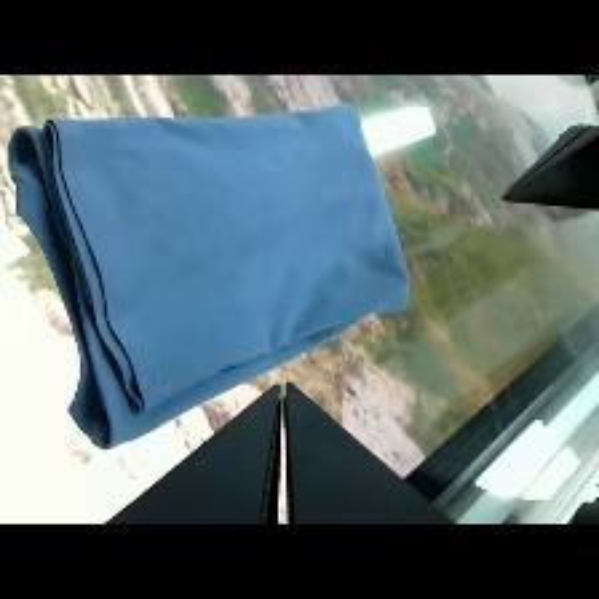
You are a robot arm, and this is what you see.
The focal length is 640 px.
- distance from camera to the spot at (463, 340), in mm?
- 711 mm
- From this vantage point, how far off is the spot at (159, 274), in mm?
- 478 mm
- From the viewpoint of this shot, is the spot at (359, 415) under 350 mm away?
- no
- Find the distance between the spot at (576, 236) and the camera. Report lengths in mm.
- 908 mm
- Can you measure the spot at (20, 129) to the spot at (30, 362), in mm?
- 157 mm
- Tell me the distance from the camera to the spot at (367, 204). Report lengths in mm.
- 646 mm
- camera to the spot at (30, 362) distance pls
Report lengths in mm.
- 419 mm
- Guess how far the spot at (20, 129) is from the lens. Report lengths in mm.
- 432 mm
